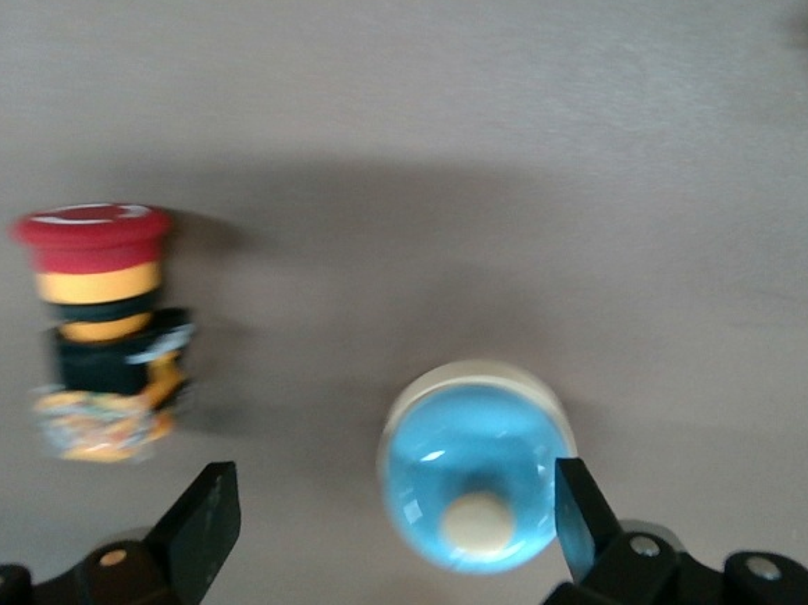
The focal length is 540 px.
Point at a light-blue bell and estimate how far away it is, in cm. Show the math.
Pixel: (474, 473)
Endpoints: (448, 567), (499, 362)
Size in the image = sqrt((499 - 448)**2 + (567 - 362)**2) = 211 px
Physical size ~ 6.4 cm
Distance from the camera = focal length * physical size / size in the image = 540 * 6.4 / 211 = 16.4 cm
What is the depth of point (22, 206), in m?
0.179
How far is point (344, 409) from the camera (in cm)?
18.8
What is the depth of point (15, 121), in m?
0.173
